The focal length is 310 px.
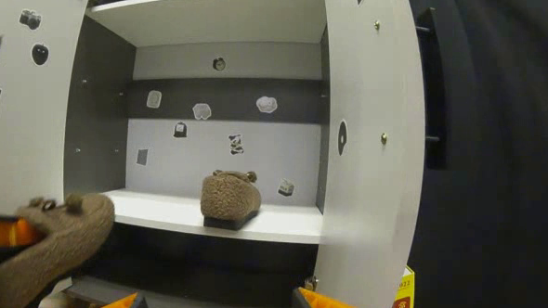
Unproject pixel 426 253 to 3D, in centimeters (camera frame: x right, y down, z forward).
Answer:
(50.4, 35.0, 81.1)

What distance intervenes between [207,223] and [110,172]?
0.362m

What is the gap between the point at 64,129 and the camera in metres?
0.438

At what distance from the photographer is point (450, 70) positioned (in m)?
0.835

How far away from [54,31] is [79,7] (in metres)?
0.100

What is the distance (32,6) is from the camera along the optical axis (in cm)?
28.8

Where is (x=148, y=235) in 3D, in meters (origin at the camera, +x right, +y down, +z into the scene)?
(-0.332, 0.253, 0.721)

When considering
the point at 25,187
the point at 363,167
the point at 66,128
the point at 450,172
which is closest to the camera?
the point at 363,167

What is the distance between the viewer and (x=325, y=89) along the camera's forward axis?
0.642 meters

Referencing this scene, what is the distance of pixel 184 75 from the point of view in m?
0.734

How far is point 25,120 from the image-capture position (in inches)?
13.05

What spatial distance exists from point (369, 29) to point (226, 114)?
1.793 feet

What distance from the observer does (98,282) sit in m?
0.469

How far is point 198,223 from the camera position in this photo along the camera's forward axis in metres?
0.463

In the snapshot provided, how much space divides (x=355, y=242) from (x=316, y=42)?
0.615m

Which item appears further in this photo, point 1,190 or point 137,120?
point 137,120

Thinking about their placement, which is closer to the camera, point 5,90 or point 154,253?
point 5,90

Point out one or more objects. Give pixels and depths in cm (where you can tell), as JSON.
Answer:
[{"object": "cabinet", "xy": [215, 15], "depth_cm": 54.8}, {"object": "brown shoe", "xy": [38, 261]}]
